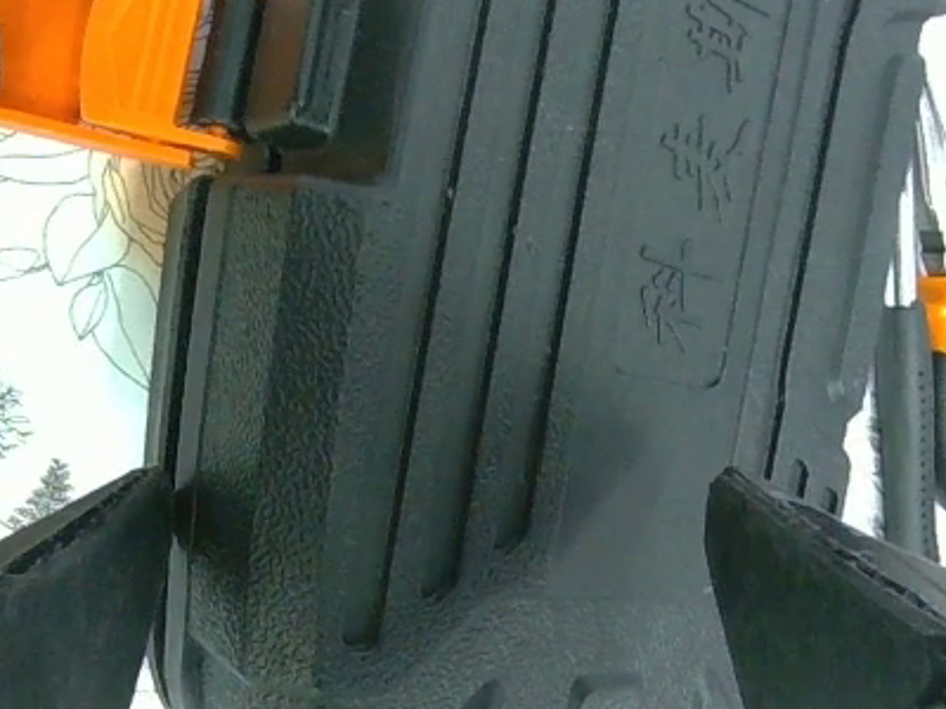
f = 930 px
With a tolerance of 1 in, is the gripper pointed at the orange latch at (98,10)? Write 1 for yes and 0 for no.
0
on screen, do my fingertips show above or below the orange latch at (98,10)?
below
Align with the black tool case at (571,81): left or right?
right
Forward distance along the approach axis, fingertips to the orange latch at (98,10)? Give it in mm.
62 mm
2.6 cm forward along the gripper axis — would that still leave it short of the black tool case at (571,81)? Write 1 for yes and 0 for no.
1
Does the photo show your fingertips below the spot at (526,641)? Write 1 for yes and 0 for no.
0
